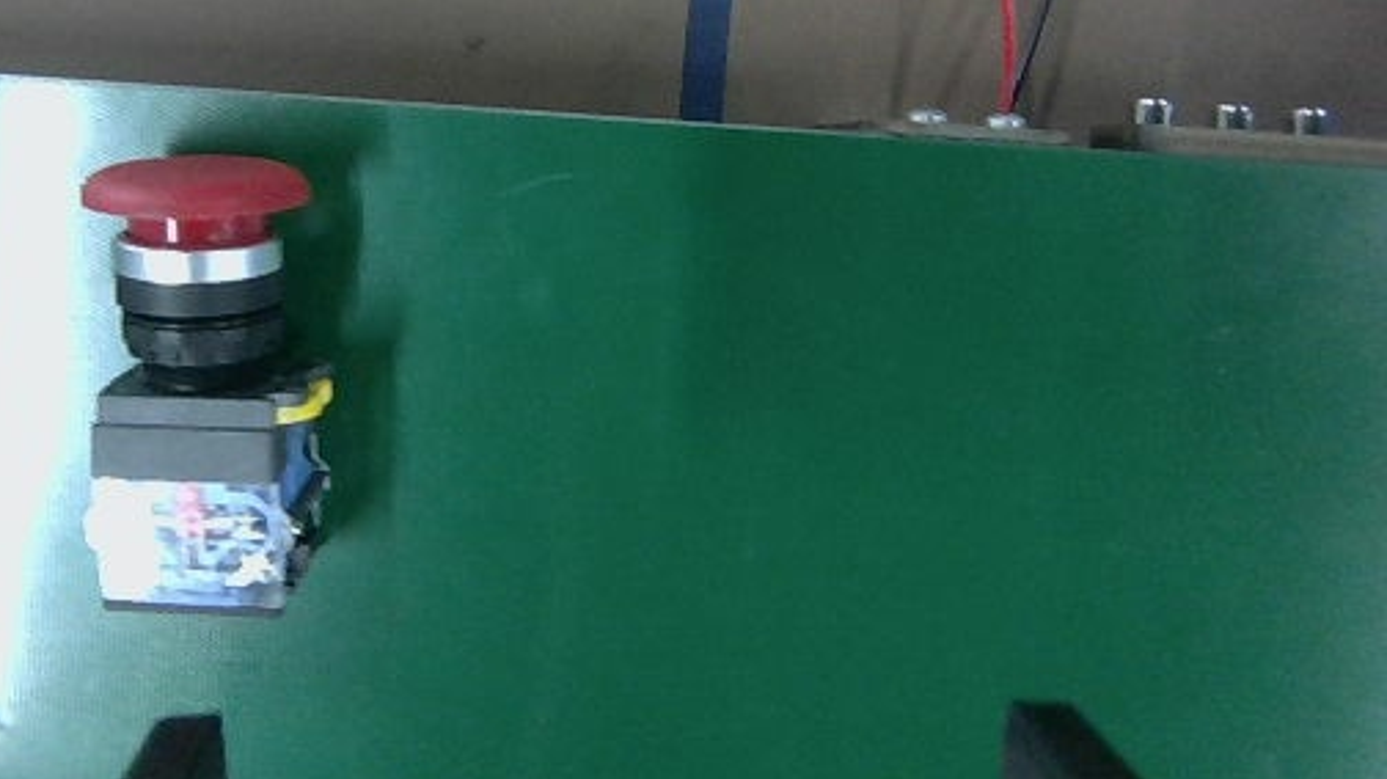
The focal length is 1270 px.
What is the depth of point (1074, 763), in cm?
12.8
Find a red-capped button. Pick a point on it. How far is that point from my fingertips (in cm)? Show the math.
Where the fingertips would meet: at (608, 748), depth ≈ 16.0 cm
Red-capped button: at (191, 202), depth ≈ 21.9 cm
Ahead = object depth - fingertip depth = 21.9 - 16.0 = 5.9 cm
Right of the fingertips ≈ -6.8 cm
Down from the fingertips ≈ -7.2 cm
Distance = √(ahead² + right² + down²) = √(5.9² + (-6.8)² + (-7.2)²) = 11.5 cm
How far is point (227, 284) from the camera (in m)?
0.22
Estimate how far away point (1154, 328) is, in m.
0.23
